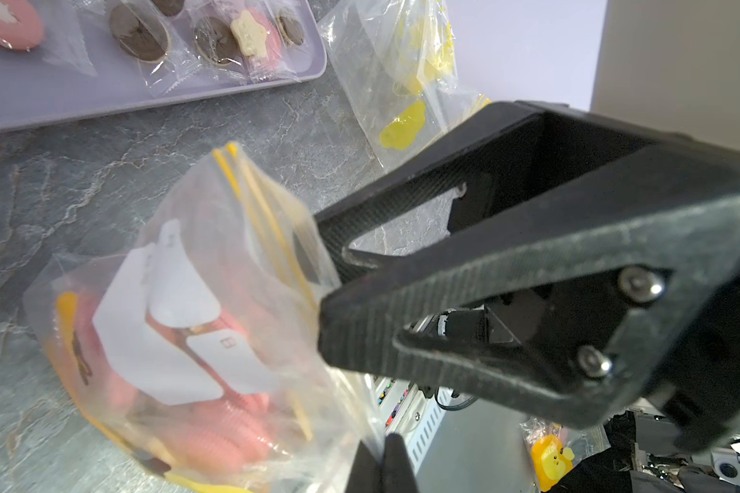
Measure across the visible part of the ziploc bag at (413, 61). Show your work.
Actual size ≈ 13.4 cm
Edge pixels: (344, 91), (453, 45)
Apparent size = √((453 - 344)² + (91 - 45)²) = 118 px
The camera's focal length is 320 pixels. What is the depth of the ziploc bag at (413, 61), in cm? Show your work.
Distance from the camera = focal length · actual size / apparent size = 320 · 13.4 / 118 = 36.3 cm
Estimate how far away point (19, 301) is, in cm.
16.6
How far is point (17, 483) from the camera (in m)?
0.159
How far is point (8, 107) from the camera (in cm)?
16.8
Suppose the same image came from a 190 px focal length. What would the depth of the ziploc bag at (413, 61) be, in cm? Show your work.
Distance from the camera = focal length · actual size / apparent size = 190 · 13.4 / 118 = 21.6 cm
